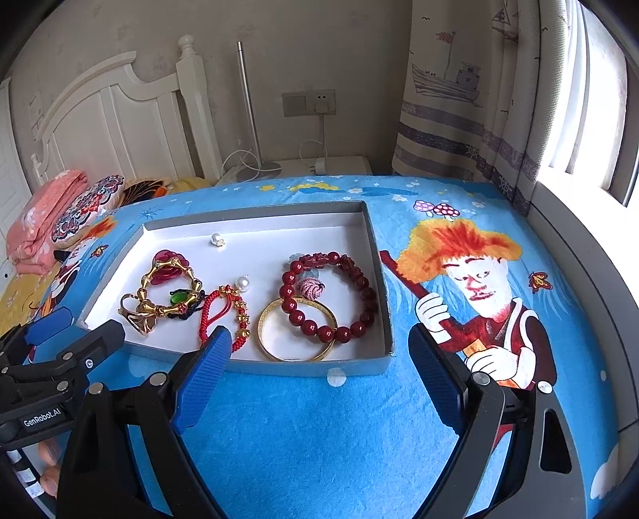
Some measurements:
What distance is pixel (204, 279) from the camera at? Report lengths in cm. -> Its depth is about 22.9 cm.
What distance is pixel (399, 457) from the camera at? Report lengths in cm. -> Its depth is about 11.1 cm.
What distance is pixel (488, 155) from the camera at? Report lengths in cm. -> Its depth is about 36.3 cm.
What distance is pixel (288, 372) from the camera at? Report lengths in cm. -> Its depth is about 14.9 cm.
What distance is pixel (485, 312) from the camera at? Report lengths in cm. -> Its depth is about 17.8 cm.
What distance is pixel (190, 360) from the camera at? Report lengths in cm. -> Its depth is about 8.0 cm.
